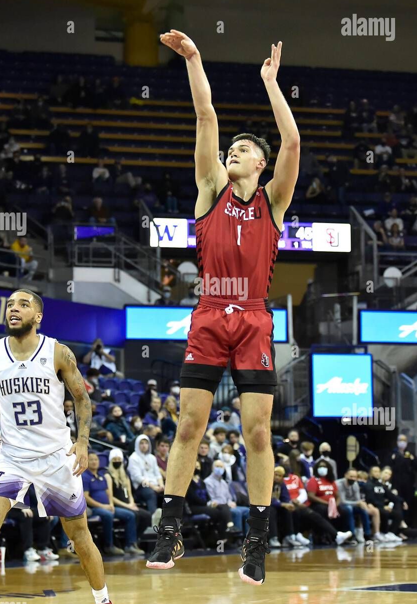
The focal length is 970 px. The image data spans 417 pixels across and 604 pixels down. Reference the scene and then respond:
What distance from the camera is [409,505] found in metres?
15.4

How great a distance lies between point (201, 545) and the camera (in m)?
12.2

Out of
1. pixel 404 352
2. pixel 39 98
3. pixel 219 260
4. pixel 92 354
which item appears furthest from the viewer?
pixel 39 98

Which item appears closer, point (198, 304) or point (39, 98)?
point (198, 304)

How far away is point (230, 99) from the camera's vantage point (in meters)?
23.8

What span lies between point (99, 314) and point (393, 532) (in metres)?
6.32

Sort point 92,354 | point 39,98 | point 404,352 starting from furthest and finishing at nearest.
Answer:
1. point 39,98
2. point 404,352
3. point 92,354

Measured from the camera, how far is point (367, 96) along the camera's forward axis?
24622 mm

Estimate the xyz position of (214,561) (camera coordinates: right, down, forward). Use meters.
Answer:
(0.07, 2.87, 10.70)

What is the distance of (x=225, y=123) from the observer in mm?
23144

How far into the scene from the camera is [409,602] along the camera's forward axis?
6711 mm

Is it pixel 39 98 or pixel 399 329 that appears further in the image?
pixel 39 98

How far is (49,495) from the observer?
5589 mm

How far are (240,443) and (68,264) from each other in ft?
18.4

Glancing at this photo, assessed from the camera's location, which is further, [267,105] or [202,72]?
[267,105]

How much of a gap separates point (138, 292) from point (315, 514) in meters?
6.63

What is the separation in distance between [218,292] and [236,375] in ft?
1.46

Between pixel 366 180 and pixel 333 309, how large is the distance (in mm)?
4679

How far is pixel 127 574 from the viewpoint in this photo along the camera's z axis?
30.2 ft

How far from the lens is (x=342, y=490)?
45.6 feet

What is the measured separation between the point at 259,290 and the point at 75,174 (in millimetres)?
16511

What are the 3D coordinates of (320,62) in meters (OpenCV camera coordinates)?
(2.92, -6.22, 25.13)

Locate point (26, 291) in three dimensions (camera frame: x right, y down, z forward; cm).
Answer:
(-108, -6, 577)
